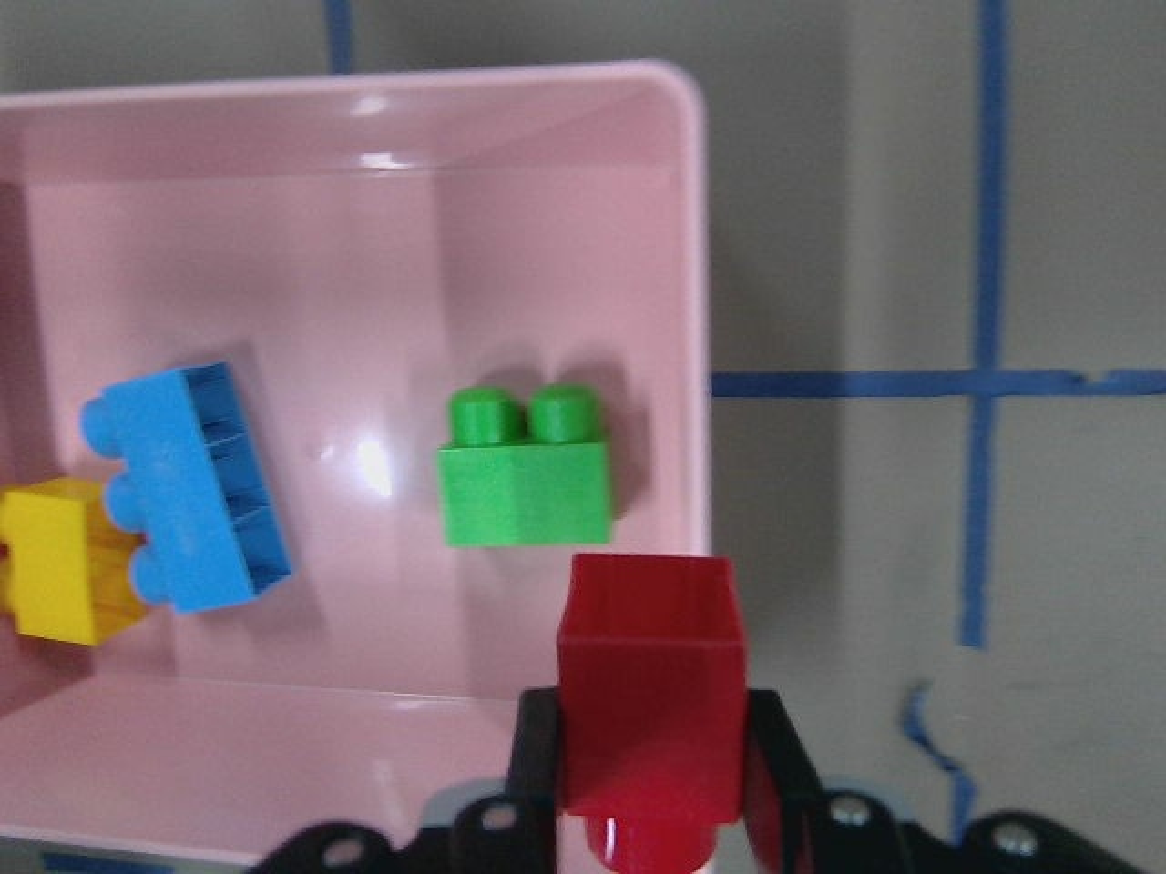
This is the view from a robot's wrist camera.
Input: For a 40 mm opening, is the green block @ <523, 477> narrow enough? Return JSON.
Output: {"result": false}
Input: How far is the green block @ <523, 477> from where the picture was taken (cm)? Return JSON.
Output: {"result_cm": 29.8}
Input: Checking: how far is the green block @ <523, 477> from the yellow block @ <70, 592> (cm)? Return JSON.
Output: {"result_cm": 18.3}
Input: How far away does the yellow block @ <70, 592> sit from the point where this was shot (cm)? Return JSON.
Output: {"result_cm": 32.2}
